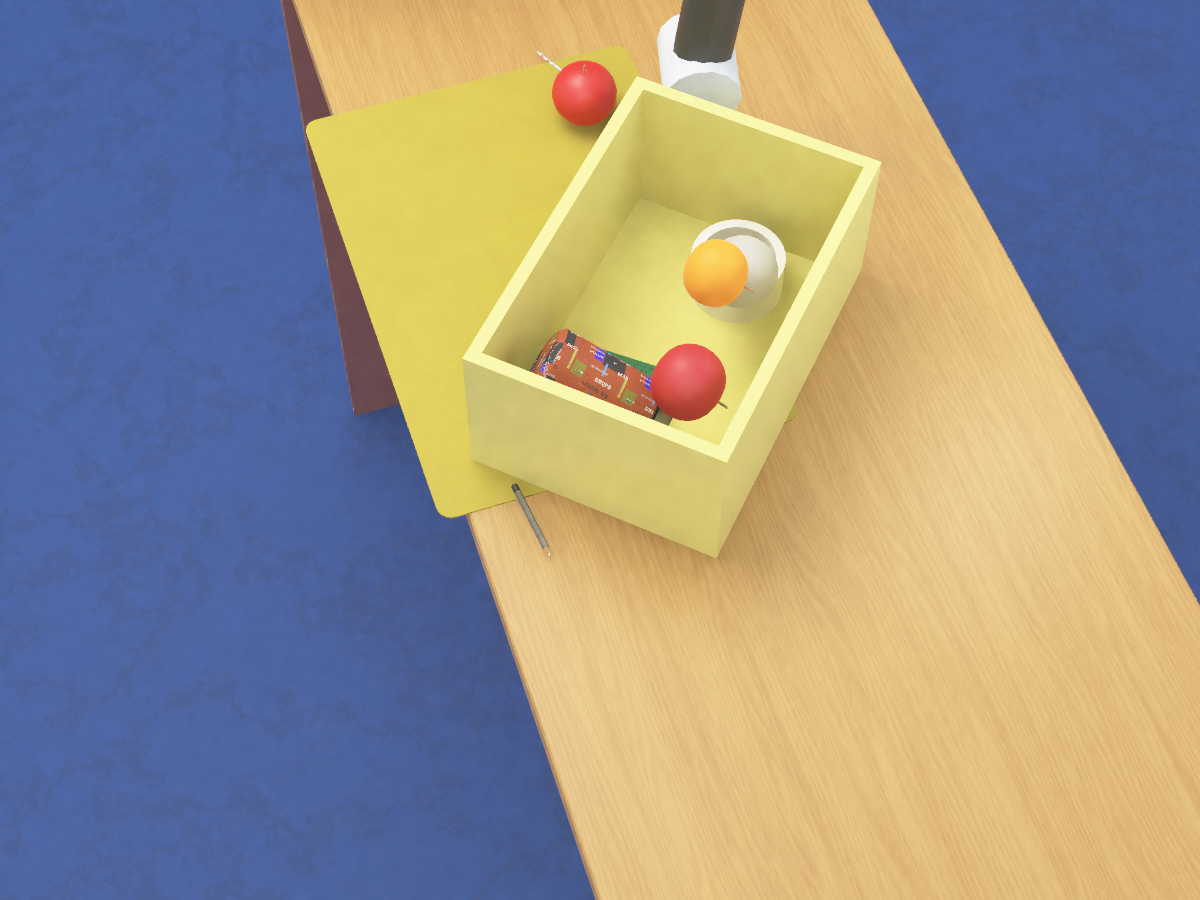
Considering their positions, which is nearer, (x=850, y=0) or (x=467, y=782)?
(x=850, y=0)

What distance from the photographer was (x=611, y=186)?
201.6 cm

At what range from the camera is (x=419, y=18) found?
7.480ft

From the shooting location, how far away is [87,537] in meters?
2.959

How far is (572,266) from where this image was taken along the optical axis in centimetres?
199.2

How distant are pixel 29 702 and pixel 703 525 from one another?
1.337m

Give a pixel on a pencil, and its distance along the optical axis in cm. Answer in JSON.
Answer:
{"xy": [530, 518], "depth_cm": 191.7}

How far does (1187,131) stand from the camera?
3397mm

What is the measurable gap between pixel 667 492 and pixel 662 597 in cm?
10.6

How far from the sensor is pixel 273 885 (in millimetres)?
2674

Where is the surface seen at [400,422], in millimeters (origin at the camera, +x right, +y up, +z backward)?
(-305, 42, -3071)

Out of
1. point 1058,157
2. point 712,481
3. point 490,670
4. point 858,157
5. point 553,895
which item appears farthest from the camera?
point 1058,157

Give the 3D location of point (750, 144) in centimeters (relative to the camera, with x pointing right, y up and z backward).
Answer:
(14.9, 30.2, -198.8)

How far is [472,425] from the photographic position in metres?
1.906

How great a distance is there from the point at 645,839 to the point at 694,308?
1.884 feet

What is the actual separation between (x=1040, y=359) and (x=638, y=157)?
1.503 ft

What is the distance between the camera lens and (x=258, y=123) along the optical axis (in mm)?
3394

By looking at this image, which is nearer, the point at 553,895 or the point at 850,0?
the point at 850,0
